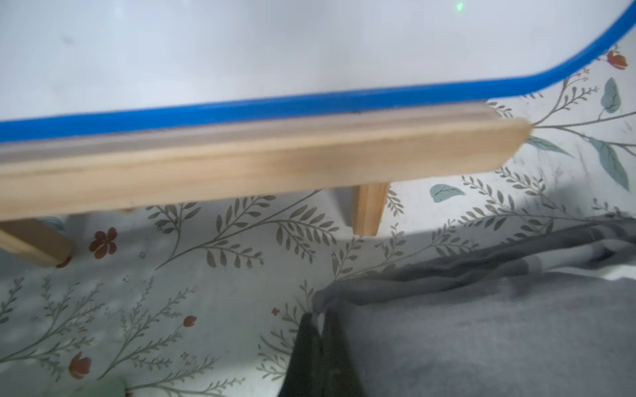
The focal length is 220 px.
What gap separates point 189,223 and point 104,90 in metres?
0.10

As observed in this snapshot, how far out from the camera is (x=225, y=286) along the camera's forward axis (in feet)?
0.43

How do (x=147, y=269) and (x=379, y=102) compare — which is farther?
(x=147, y=269)

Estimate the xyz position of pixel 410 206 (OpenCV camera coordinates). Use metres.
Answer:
(0.060, 0.005, 0.144)

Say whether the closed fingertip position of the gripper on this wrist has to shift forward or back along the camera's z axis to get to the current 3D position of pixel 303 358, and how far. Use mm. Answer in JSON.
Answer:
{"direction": "back", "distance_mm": 27}

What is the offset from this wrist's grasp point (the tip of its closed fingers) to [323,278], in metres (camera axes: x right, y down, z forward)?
(0.004, -0.005, 0.037)

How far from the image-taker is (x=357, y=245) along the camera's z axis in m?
0.14

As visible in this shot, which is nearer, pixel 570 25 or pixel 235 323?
pixel 570 25

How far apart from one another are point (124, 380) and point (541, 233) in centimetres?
25.7

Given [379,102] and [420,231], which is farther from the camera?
[420,231]

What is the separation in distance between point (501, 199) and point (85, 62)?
0.661ft

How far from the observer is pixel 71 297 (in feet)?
0.41

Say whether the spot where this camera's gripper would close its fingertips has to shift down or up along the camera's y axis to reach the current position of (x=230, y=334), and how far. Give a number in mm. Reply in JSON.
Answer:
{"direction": "down", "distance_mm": 21}

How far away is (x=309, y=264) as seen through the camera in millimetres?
134

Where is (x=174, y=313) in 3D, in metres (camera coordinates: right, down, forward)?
(-0.081, 0.061, 0.126)

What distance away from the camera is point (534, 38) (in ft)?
0.18

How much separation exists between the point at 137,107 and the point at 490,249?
182 mm

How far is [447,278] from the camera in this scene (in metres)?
0.13

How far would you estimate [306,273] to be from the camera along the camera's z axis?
0.436ft

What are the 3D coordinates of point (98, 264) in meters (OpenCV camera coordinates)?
(-0.129, 0.036, 0.131)

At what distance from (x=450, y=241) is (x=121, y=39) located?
0.17 meters

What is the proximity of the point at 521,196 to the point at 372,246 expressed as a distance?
0.350 ft

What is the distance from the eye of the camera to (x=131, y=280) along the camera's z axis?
0.424 feet

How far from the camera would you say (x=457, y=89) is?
0.204 ft

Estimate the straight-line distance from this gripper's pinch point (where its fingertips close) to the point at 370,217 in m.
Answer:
0.06
